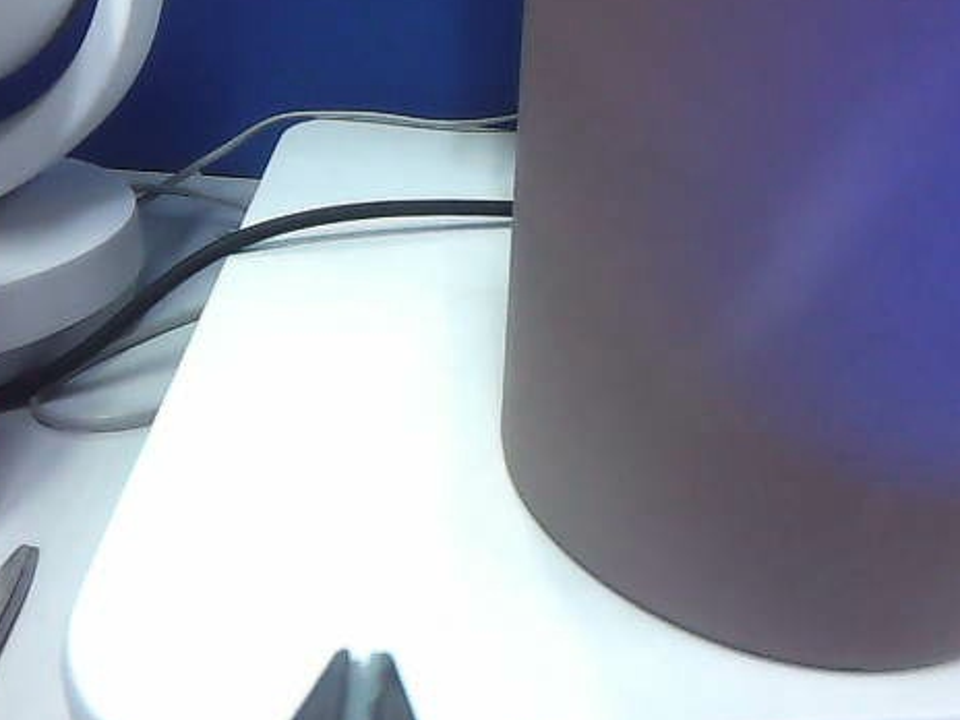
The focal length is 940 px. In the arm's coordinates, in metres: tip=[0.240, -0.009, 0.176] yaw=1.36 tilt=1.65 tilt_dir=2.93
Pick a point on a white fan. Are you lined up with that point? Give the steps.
White fan: pixel (3, 15)
Where the gripper would land, going straight down: below the picture
Gap right in the picture ≈ -0.161 m
Gap up in the picture ≈ 0.287 m
Picture right, in the arm's axes = (cos(yaw), sin(yaw)) = (cos(1.36), sin(1.36)) = (0.209, 0.978)
Picture up, in the arm's axes = (-sin(yaw), cos(yaw)) = (-0.978, 0.209)
Move = gap right · picture right + gap up · picture up = -0.161 · (0.209, 0.978) + 0.287 · (-0.978, 0.209) = (-0.314, -0.097) m
New position = tip + move = (0.240, -0.009) + (-0.314, -0.097) = (-0.074, -0.106) m
Distance to move = √((-0.314)² + (-0.097)²) = 0.329 m
Lined up (within 0.02 m)? 0.329 ≥ 0.02, so no
